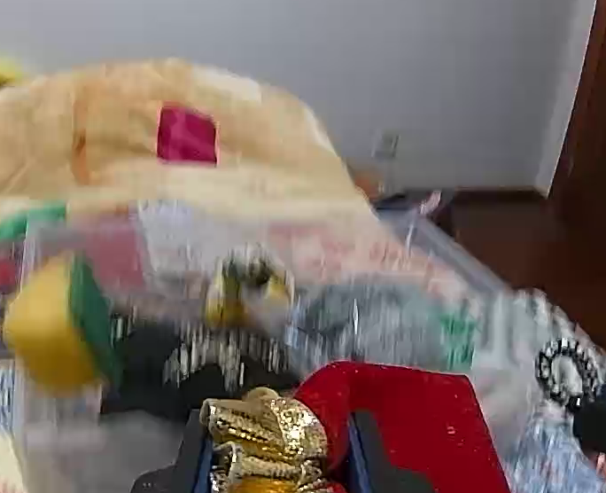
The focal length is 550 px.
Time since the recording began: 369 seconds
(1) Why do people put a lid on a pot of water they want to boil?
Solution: To keep the heat in
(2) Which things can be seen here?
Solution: A red and gold fabric item, a yellow and green sponge-like object, a clear bin of mixed items, a patchwork-like cover and a wall outlet.
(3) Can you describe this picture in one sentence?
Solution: A gripper holds a red and gold fabric item above a clear bin of mixed things, with a pale yellow cover and a grey wall behind.
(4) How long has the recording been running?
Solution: 369 seconds
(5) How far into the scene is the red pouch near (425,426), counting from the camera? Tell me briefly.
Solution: Looks like 0.129 metres.
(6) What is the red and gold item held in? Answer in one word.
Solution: Gripper
